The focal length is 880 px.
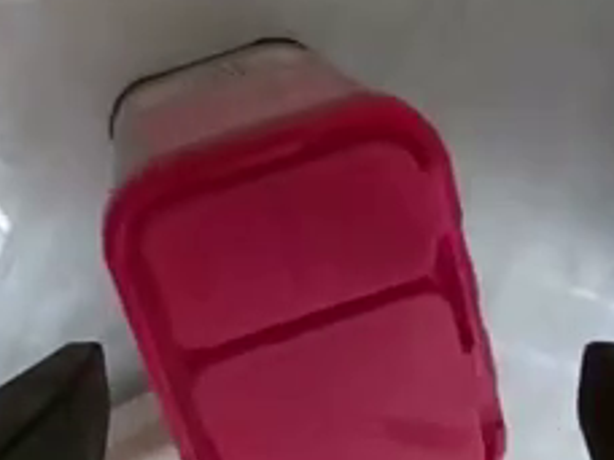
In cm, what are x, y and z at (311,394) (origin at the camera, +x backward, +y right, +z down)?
(-11.7, 0.0, 2.2)

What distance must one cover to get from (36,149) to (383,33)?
0.079 metres

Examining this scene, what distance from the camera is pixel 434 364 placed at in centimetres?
12.0

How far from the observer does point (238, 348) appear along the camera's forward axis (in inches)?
4.45

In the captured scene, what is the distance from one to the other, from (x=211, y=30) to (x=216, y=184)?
87mm

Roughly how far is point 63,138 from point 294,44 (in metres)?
0.054

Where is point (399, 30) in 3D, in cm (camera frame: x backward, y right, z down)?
(-19.3, 2.0, -4.4)

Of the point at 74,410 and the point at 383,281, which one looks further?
the point at 383,281

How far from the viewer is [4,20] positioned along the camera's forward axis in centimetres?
17.6

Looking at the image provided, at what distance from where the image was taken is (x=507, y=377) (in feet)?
0.741

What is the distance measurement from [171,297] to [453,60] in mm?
112

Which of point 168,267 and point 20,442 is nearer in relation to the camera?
point 20,442

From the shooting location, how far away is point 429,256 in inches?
4.52

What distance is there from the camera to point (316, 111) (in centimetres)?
11.1

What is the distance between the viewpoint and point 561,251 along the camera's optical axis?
0.218 metres

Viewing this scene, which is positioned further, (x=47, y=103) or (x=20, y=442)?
(x=47, y=103)

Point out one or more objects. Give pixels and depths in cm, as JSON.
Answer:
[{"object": "red-lidded boxy spice container", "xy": [305, 324], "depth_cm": 11.4}]

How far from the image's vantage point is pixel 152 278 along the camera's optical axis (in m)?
0.108
